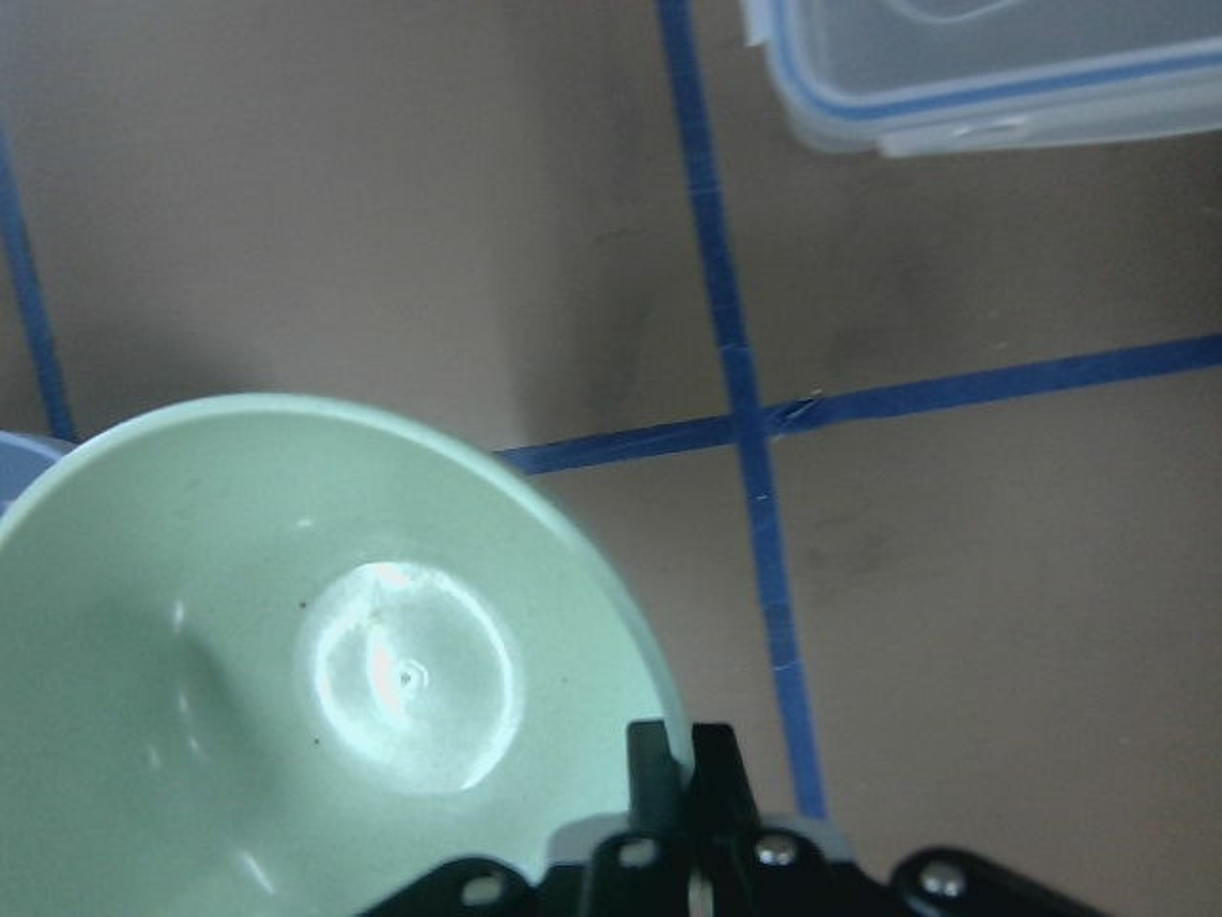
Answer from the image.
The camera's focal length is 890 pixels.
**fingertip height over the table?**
The drop is 144 mm.

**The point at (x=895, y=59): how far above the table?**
It's 74 mm up.

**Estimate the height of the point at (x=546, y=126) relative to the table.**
It's 0 mm up.

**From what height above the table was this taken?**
The camera is at 295 mm.

